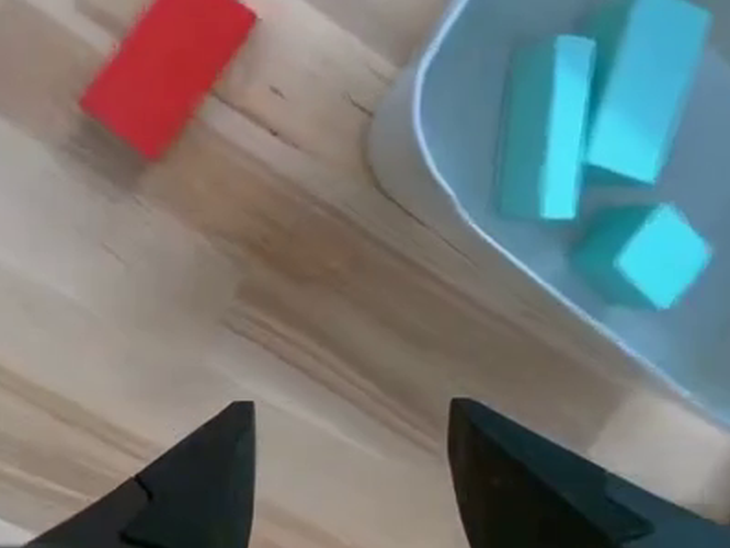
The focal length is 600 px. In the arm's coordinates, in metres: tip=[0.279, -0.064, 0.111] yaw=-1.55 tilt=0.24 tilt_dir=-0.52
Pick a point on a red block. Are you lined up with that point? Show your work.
Red block: at (148, 91)
Where the gripper would land: (292, 318)
Offset right in the image ~ -0.049 m
Offset up in the image ~ 0.080 m
Image right, in the arm's axes = (cos(yaw), sin(yaw)) = (cos(-1.55), sin(-1.55)) = (0.021, -1.000)
Image up, in the arm's axes = (-sin(yaw), cos(yaw)) = (1.000, 0.021)
Move = offset right * image right + offset up * image up = -0.049 * (0.021, -1.000) + 0.080 * (1.000, 0.021) = (0.079, 0.051) m
New position = tip + move = (0.279, -0.064) + (0.079, 0.051) = (0.358, -0.013) m
Length of the move = sqrt(0.079**2 + 0.051**2) = 0.094 m
Lined up (within 0.02 m)? 0.094 >= 0.02, so no
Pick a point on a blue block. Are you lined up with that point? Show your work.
Blue block: at (642, 254)
Where the gripper would land: (292, 318)
Offset right in the image ~ 0.125 m
Offset up in the image ~ 0.026 m
Image right, in the arm's axes = (cos(yaw), sin(yaw)) = (cos(-1.55), sin(-1.55)) = (0.021, -1.000)
Image up, in the arm's axes = (-sin(yaw), cos(yaw)) = (1.000, 0.021)
Move = offset right * image right + offset up * image up = 0.125 * (0.021, -1.000) + 0.026 * (1.000, 0.021) = (0.029, -0.124) m
New position = tip + move = (0.279, -0.064) + (0.029, -0.124) = (0.308, -0.188) m
Length of the move = sqrt(0.029**2 + (-0.124)**2) = 0.127 m
Lined up (within 0.02 m)? 0.127 >= 0.02, so no
